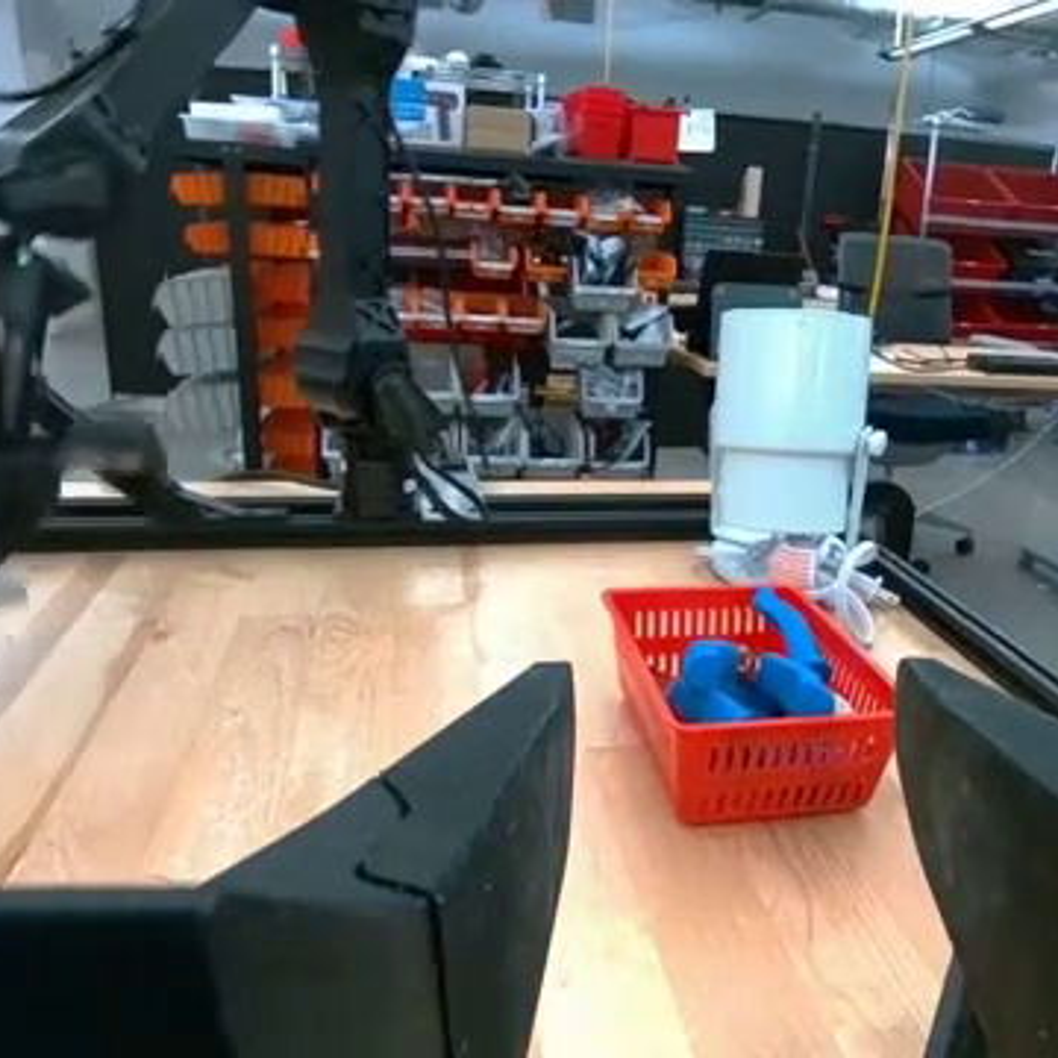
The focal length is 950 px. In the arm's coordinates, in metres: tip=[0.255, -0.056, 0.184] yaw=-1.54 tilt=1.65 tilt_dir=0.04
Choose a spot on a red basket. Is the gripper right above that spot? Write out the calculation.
Red basket: at (756, 736)
Where the gripper would land: below the image
Offset right in the image ≈ 0.043 m
Offset up in the image ≈ 0.258 m
Image right, in the arm's axes = (cos(yaw), sin(yaw)) = (cos(-1.54), sin(-1.54)) = (0.031, -1.000)
Image up, in the arm's axes = (-sin(yaw), cos(yaw)) = (1.000, 0.031)
Move = offset right × image right + offset up × image up = 0.043 × (0.031, -1.000) + 0.258 × (1.000, 0.031) = (0.259, -0.035) m
Goal = tip + move = (0.255, -0.056) + (0.259, -0.035) = (0.514, -0.091) m
Length of the move = √(0.259² + (-0.035)²) = 0.261 m
Lined up (within 0.02 m)? 0.261 ≥ 0.02, so no
